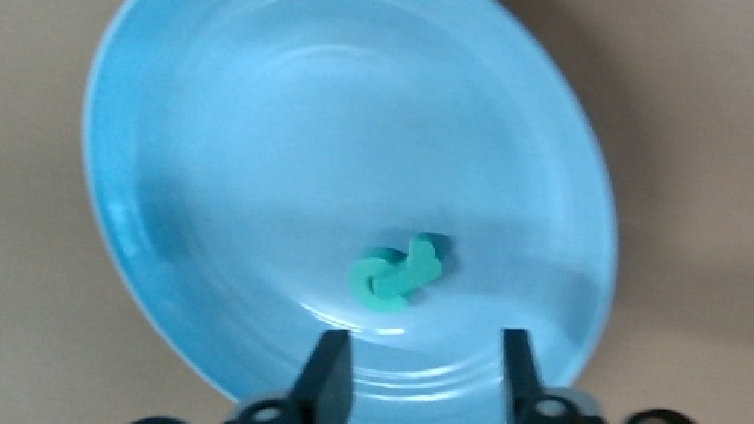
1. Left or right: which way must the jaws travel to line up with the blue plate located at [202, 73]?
left
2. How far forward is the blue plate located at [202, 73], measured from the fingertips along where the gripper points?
0.057 metres
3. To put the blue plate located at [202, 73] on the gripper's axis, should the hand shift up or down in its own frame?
up
